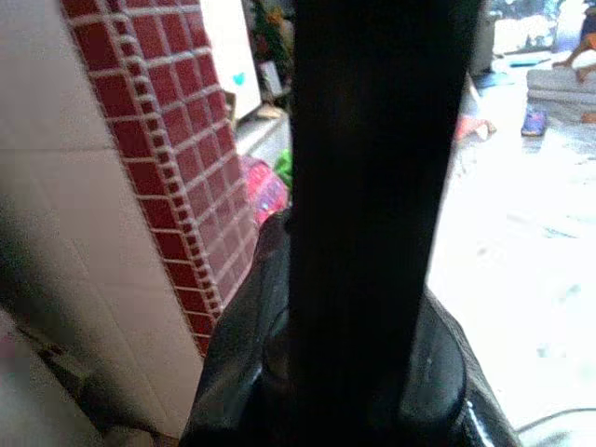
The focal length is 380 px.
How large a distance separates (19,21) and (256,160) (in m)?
0.562

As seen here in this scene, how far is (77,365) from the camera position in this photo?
2.772ft

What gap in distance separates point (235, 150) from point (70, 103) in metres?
0.235

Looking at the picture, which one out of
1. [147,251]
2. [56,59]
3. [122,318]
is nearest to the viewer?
[56,59]

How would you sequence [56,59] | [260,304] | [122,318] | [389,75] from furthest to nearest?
[122,318]
[56,59]
[260,304]
[389,75]

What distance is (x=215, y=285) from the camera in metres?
0.562

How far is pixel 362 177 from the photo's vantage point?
0.162 feet

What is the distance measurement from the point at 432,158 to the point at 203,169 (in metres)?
0.506

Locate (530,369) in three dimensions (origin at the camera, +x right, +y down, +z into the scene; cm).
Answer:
(55.7, 35.6, 90.6)

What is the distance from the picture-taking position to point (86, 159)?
0.497 meters

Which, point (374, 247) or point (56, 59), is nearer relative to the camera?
point (374, 247)

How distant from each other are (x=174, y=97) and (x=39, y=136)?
202 mm

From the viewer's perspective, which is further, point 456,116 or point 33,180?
point 33,180

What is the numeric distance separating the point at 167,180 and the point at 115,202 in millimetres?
108

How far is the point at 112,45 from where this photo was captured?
0.390 m

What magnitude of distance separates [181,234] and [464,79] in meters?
0.494

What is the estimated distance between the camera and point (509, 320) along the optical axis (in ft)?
3.384

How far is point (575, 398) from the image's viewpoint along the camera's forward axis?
837 mm

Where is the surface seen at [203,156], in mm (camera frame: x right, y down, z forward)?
(-135, -91, 526)

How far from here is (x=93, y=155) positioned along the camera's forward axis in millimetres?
489

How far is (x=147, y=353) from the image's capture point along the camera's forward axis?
720 mm

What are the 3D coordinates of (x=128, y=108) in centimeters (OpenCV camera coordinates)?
(-19.4, -12.9, 42.6)

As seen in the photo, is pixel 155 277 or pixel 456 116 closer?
pixel 456 116
